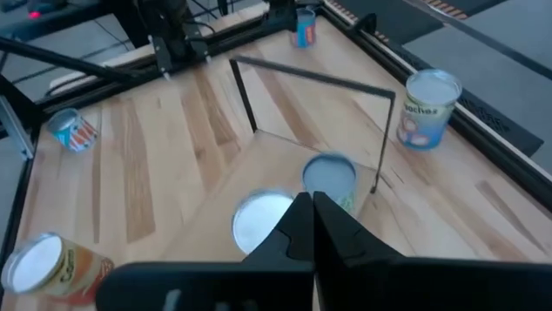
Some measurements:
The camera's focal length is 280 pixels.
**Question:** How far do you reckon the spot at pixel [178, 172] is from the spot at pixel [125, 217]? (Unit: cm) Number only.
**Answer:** 11.0

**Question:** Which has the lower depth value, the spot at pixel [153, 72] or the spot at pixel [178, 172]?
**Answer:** spot at pixel [178, 172]

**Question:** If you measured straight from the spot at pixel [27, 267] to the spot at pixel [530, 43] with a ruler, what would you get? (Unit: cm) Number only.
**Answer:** 284.2

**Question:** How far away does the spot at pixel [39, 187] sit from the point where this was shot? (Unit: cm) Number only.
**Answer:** 53.5

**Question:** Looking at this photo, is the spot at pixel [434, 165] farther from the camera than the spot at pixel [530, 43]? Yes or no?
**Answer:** No.

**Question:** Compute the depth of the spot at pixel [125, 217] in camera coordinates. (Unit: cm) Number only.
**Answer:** 45.7

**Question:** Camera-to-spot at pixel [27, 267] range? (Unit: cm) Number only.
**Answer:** 32.0

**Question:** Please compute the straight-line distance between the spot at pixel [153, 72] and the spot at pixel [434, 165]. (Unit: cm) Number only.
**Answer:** 63.5

